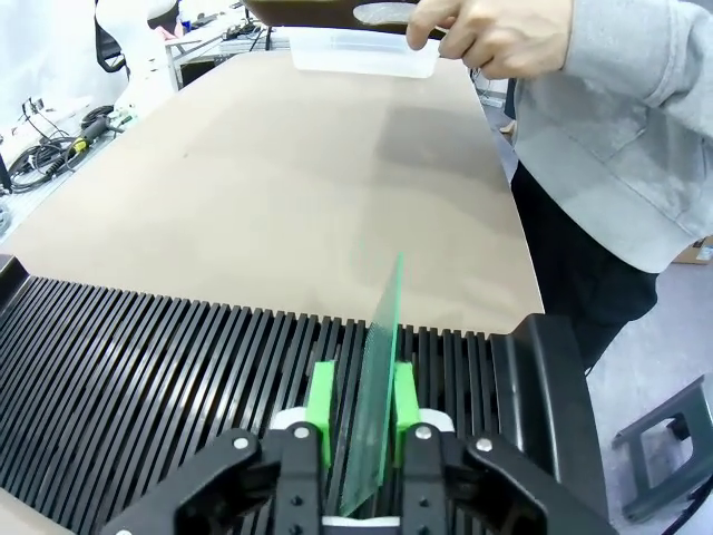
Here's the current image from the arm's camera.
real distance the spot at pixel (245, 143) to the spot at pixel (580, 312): 49.4 centimetres
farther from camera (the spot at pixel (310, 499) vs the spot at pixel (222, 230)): the spot at pixel (222, 230)
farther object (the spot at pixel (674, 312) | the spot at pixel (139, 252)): the spot at pixel (674, 312)
